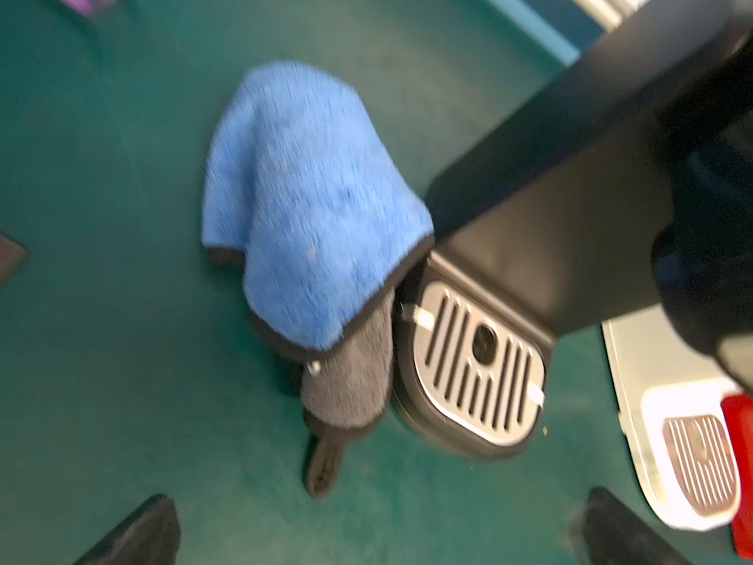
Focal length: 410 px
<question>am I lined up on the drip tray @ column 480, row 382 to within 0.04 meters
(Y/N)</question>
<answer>N</answer>
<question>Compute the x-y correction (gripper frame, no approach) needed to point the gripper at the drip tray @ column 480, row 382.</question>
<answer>right by 5.6 centimeters, then down by 8.0 centimeters</answer>
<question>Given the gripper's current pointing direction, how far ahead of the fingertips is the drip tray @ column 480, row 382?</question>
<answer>10.9 centimeters</answer>
